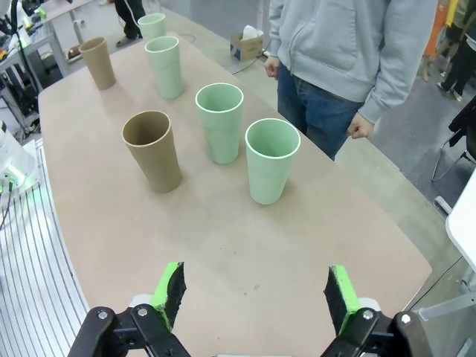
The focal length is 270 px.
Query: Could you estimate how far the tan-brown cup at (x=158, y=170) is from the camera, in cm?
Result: Approx. 47.2 centimetres.
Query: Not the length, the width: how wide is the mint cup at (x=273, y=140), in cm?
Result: Approx. 7.4 centimetres.
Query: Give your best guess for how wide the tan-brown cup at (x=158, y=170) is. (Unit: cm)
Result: Approx. 7.5 centimetres.
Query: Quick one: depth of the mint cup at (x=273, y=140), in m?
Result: Approx. 0.464 metres.
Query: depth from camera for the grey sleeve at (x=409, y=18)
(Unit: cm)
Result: Approx. 42.4 centimetres.
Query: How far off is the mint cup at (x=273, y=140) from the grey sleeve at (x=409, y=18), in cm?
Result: Approx. 44.3 centimetres.
